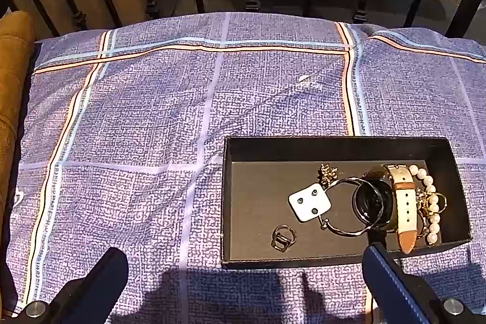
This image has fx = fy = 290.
To move the purple checked bed cover @ (151, 128) to the centre of the picture, should it be slid left or right?
Right.

If you were aiming the camera, would you swing it right or left to put the purple checked bed cover @ (151, 128) dead centre?
Left.

